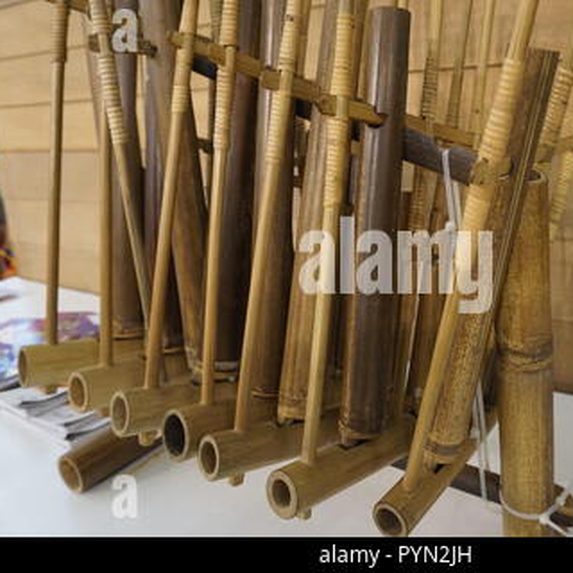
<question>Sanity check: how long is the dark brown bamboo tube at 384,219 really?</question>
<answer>11.7 in</answer>
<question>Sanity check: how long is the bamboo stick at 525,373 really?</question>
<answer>10.3 in</answer>
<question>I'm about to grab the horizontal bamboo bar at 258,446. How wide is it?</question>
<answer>1.1 in</answer>
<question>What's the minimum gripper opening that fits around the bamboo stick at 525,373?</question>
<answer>1.6 in</answer>
